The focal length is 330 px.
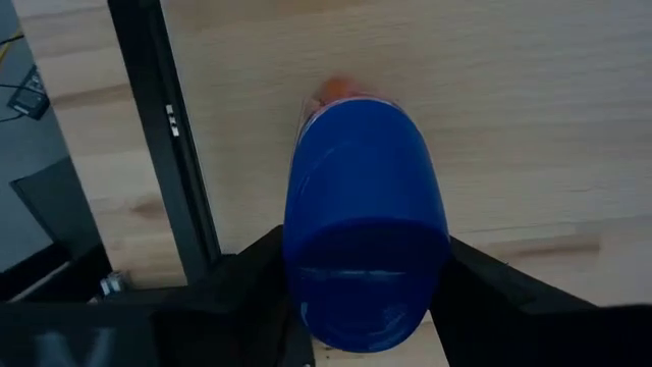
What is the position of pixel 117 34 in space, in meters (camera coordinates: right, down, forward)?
(-0.080, -0.058, 0.124)

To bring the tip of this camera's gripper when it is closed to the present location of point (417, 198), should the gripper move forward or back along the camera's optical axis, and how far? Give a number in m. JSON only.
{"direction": "back", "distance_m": 0.031}

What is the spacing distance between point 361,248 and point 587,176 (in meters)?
0.15

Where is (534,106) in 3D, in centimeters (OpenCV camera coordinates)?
(9.8, -3.8, 15.5)

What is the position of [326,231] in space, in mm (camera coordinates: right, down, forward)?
(0, 10, 74)

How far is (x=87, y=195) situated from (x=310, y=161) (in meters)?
0.35

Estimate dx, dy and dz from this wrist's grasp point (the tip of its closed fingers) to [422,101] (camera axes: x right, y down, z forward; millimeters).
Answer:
(35, -60, 47)

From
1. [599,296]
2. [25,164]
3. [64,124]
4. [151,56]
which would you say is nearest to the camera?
[151,56]

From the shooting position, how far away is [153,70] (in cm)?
12.6

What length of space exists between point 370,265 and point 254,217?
0.11 m

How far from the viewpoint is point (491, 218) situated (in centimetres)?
17.4

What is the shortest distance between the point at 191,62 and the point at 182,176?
0.06 meters

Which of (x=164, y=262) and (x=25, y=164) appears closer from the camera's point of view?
(x=164, y=262)

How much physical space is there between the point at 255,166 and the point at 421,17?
0.10 m

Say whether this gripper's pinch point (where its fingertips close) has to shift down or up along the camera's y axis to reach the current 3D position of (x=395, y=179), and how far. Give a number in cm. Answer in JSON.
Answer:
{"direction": "up", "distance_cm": 2.1}

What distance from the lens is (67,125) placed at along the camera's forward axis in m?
0.32

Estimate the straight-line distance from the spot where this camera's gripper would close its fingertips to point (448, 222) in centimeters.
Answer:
8.6

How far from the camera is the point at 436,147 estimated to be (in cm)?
16.3

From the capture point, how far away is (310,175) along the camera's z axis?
8.6cm

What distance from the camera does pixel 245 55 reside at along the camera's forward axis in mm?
153

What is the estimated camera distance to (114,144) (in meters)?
0.32

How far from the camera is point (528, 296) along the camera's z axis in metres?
0.06

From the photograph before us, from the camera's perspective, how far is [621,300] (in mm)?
355

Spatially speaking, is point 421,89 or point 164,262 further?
point 164,262

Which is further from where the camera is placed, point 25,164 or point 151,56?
point 25,164

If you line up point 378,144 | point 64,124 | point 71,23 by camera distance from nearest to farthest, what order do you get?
point 378,144 → point 71,23 → point 64,124

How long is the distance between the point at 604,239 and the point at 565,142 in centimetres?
25.2
